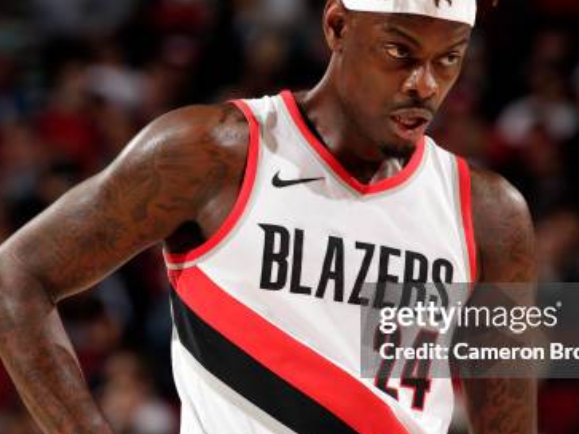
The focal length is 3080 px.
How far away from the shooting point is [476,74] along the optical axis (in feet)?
65.9

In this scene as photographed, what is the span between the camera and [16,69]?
71.6 ft

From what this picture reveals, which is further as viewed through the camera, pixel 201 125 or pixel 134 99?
pixel 134 99

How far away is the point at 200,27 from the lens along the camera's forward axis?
22.0 m

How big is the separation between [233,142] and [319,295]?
15.8 inches

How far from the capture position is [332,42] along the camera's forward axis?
7.16 meters

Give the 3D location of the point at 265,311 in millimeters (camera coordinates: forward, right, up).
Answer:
(6699, -52, -206)

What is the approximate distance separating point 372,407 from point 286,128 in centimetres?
72

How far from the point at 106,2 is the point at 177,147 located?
15930mm

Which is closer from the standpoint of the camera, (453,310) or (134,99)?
(453,310)

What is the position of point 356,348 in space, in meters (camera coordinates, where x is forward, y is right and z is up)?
(6.75, 0.15, -0.29)

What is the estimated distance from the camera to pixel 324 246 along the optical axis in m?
6.80

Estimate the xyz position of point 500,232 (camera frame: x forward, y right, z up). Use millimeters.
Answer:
(7159, 488, -35)

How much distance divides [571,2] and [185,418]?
46.5ft

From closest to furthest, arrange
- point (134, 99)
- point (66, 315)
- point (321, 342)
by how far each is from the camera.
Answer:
point (321, 342) → point (66, 315) → point (134, 99)

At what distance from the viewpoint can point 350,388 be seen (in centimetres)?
669

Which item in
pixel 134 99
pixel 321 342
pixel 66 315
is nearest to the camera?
pixel 321 342

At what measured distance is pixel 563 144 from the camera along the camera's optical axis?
18307 mm

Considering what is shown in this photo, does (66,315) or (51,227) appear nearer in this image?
(51,227)

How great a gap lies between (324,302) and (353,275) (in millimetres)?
107

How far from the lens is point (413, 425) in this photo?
6.83m

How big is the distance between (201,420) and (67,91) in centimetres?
1386

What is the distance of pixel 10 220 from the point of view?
18226 mm
